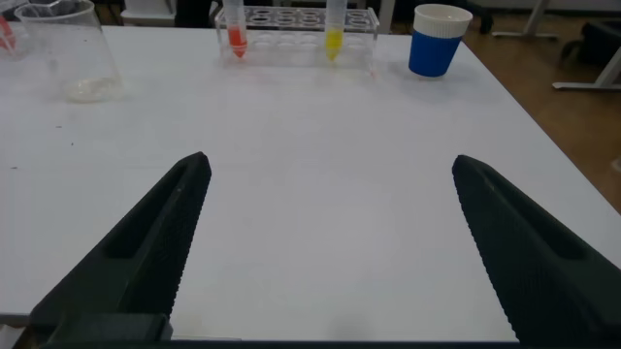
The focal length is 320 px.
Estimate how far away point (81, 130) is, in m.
0.371
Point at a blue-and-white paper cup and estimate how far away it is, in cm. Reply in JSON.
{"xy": [441, 19], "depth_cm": 41.7}
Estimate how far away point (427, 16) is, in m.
0.424
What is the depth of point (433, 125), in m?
0.396
